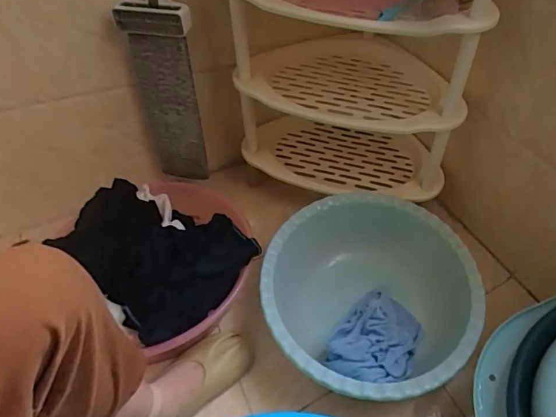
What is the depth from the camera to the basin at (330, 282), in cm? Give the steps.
Opposite edges: (260, 296), (485, 296)
Actual span parallel to the image plane ≈ 41.1 cm
Apparent span = 485 - 260 = 225 px
Focal length ≈ 410 px
Distance = focal length × actual span / apparent span = 410 × 41.1 / 225 = 74.9 cm
